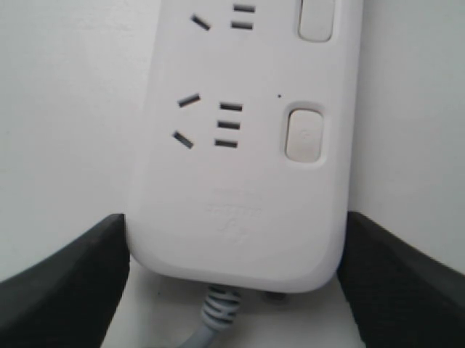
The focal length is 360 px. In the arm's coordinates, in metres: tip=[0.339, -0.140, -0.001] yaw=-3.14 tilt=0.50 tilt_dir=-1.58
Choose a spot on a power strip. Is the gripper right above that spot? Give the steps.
Power strip: at (237, 204)
Where the gripper would land: (236, 253)
Gap right in the image ~ 0.000 m
Gap up in the image ~ 0.016 m
Image right, in the arm's axes = (cos(yaw), sin(yaw)) = (cos(-3.14), sin(-3.14)) = (-1.000, -0.002)
Image up, in the arm's axes = (-sin(yaw), cos(yaw)) = (0.002, -1.000)
Move = gap right * image right + gap up * image up = 0.000 * (-1.000, -0.002) + 0.016 * (0.002, -1.000) = (0.000, -0.016) m
Goal = tip + move = (0.339, -0.140) + (0.000, -0.016) = (0.339, -0.156) m
Length of the move = sqrt(0.000**2 + (-0.016)**2) = 0.016 m
Lined up (within 0.02 m)? 0.016 < 0.02, so yes
